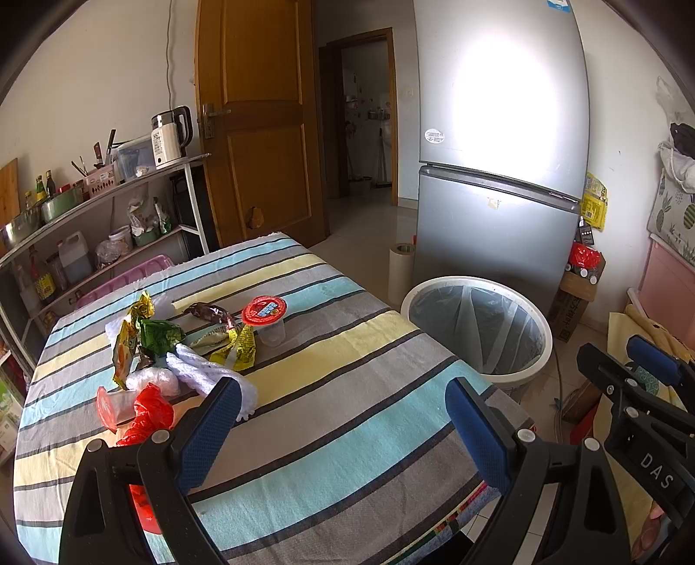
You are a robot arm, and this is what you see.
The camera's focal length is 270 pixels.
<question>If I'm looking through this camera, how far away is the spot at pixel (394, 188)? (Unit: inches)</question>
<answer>99.0 in or so.</answer>
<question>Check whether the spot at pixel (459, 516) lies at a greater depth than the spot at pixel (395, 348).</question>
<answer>no</answer>
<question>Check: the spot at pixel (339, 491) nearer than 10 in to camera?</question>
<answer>yes</answer>
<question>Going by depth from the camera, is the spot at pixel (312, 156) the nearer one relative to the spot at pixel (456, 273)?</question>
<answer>no</answer>
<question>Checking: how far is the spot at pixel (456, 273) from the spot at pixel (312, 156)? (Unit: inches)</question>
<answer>I get 47.6 in.</answer>
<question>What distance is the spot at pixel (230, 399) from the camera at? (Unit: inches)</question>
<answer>That's 3.7 in.</answer>
